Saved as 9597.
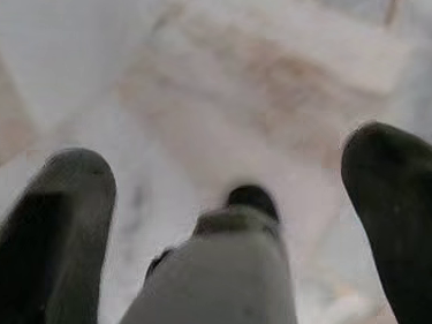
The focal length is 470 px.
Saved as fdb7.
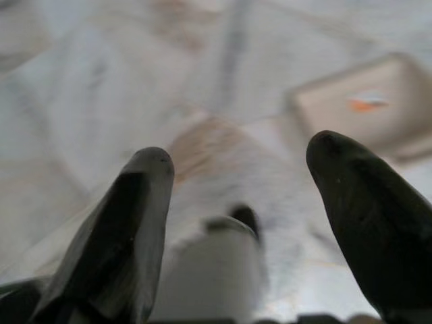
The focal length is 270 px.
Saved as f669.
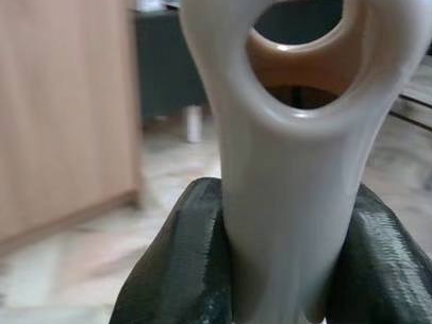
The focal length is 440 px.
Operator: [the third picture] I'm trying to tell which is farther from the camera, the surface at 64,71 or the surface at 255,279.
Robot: the surface at 64,71
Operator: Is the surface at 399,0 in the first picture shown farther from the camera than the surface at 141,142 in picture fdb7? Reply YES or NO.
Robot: NO
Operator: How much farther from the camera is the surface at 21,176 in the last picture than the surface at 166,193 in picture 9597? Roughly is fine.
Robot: 18 in
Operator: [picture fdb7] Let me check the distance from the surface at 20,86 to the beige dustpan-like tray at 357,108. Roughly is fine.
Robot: 37 in
